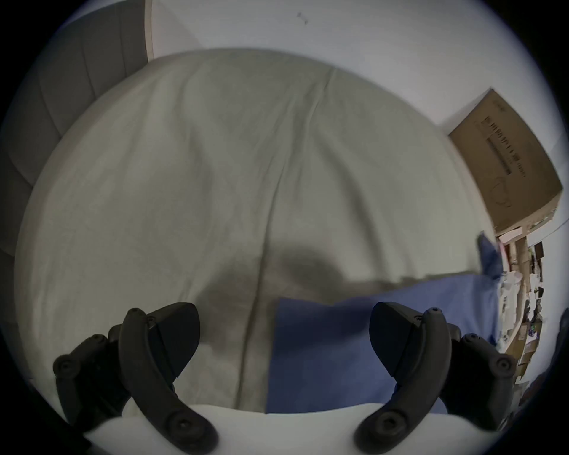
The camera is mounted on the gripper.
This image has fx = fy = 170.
**Question:** If I'm looking through this camera, how far away is the spot at (395, 184)?
**Answer:** about 16.8 cm

**Question:** please estimate depth for the point near (332, 354)
**Answer:** about 8.3 cm

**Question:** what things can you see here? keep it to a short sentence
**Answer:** a pale sheet, a blue cloth, a cardboard box, a grey padded panel, some clutter and black gripper fingers.

**Question:** Is the spot at (259, 264) out past 6.2 cm from the camera? Answer yes or no.
**Answer:** yes

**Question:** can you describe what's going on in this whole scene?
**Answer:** a wide-angle camera looks down on a bed-like surface covered with a pale, wrinkled sheet, with a blue cloth lying on it near the gripper. two black gripper fingers show at the bottom, and a brown cardboard box sits off to the right by some clutter. there's a padded grey panel at the upper left and a plain pale area along the top.

**Question:** depth of the bed near (215, 172)
**Answer:** about 12.0 cm

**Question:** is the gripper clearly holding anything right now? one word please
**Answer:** no

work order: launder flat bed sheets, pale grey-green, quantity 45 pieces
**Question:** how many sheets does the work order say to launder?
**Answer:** 45 pieces

